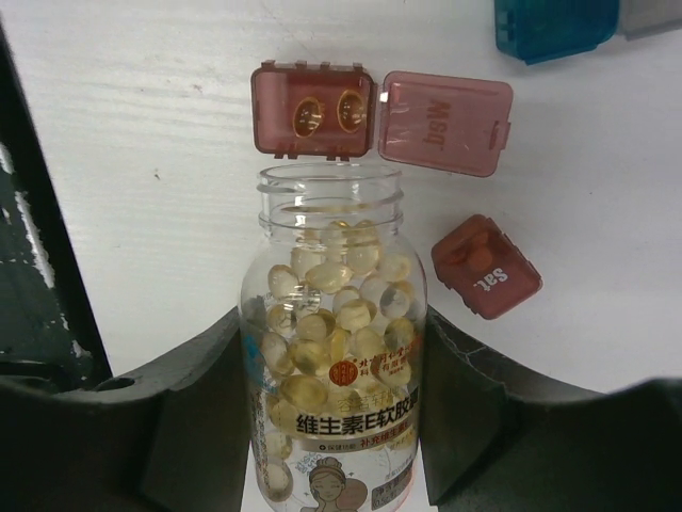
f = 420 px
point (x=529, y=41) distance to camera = 12.0 cm
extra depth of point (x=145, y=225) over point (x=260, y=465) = 6.5 cm
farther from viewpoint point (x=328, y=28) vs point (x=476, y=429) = Point (x=328, y=28)
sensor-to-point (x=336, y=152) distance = 13.8 cm
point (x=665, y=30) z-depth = 11.9 cm
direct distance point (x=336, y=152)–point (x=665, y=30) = 10.2 cm
